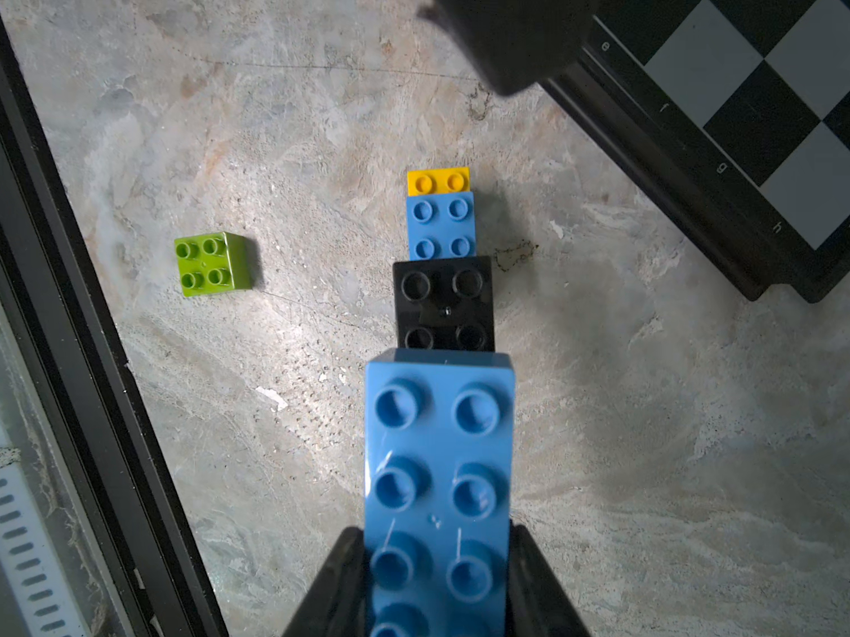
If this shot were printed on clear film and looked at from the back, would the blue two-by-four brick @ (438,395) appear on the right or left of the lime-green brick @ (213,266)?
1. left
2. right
1.
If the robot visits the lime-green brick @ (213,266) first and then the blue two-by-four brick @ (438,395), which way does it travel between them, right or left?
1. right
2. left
1.
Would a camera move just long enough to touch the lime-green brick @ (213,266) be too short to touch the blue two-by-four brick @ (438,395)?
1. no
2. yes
1.
